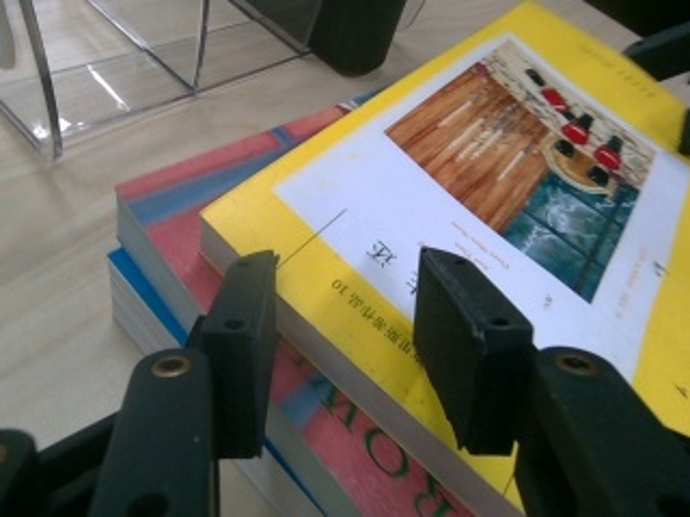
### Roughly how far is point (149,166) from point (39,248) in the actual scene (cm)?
5.8 centimetres or so.

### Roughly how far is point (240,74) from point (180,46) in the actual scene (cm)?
3.7 centimetres or so.

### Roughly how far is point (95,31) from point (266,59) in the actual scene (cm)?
9.1 centimetres or so.

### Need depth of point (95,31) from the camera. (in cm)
Somewhere near 23.4 centimetres.

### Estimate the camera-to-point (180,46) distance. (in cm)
Point (180,46) sits about 24.8 centimetres away.

